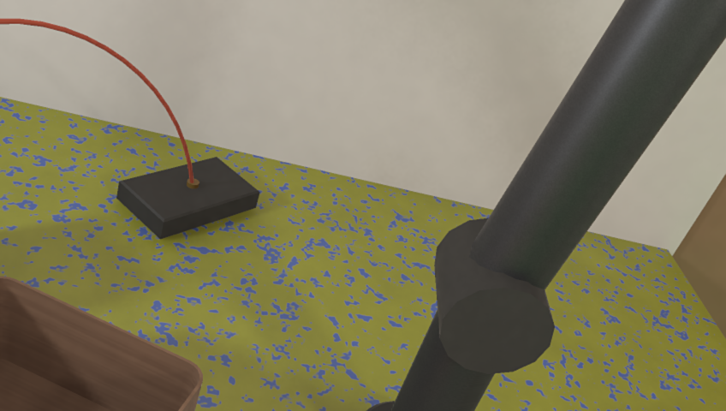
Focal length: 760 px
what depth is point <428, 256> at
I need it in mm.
885
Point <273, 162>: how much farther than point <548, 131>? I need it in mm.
508
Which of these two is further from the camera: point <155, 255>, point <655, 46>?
point <155, 255>
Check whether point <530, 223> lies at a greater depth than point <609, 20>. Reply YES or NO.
NO.
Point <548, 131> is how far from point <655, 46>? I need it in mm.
78
